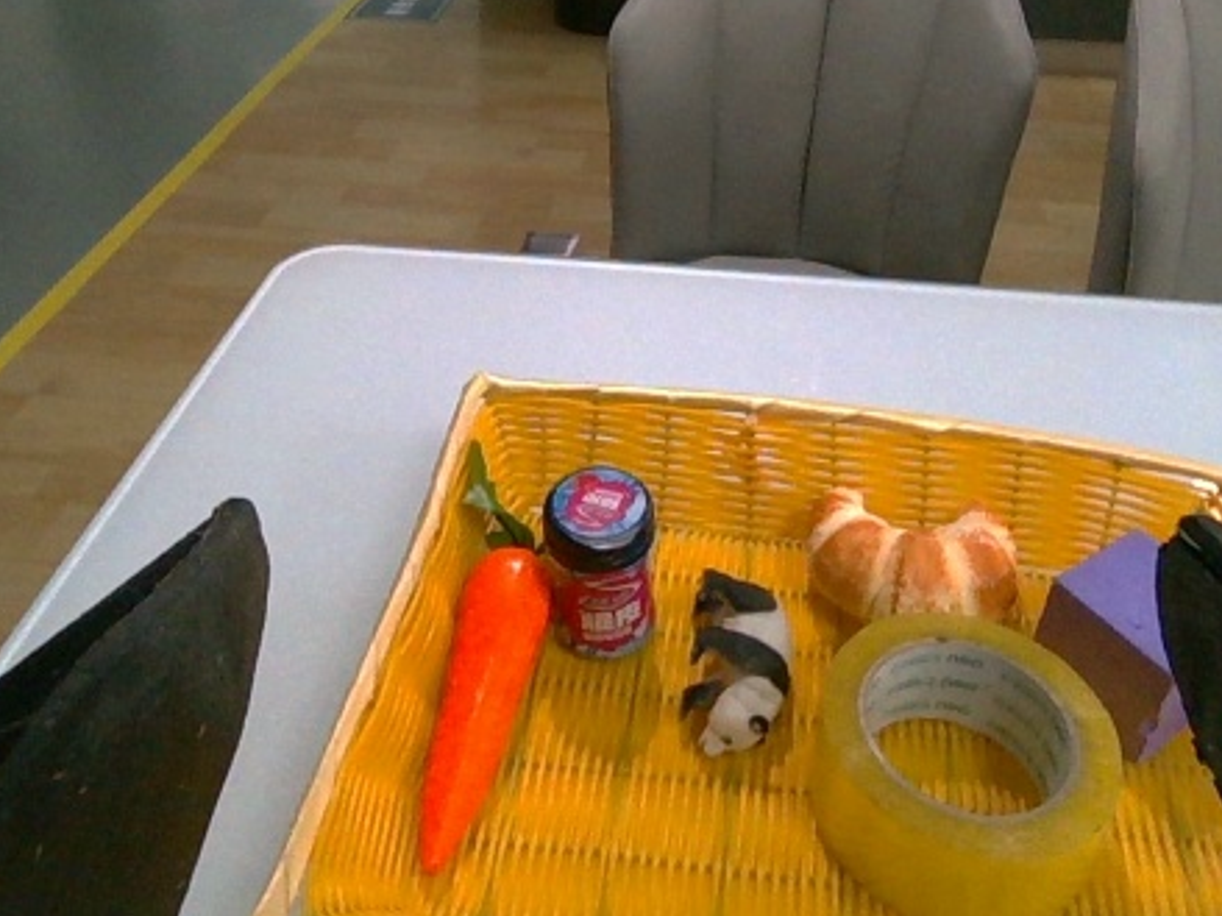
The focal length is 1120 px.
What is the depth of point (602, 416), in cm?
56.3
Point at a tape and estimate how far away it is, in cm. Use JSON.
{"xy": [947, 872], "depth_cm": 37.9}
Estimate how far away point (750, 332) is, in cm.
77.3
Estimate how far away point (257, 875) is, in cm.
41.7
